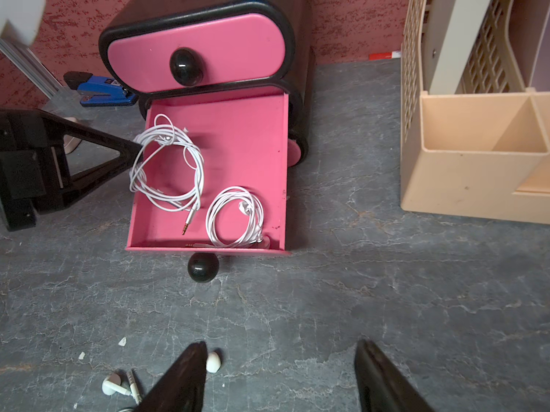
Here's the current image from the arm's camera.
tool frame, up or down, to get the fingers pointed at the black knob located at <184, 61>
up
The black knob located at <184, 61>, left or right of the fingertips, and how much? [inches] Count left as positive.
3
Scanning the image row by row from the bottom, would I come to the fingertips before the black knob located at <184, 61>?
yes
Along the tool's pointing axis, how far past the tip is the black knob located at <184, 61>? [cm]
19
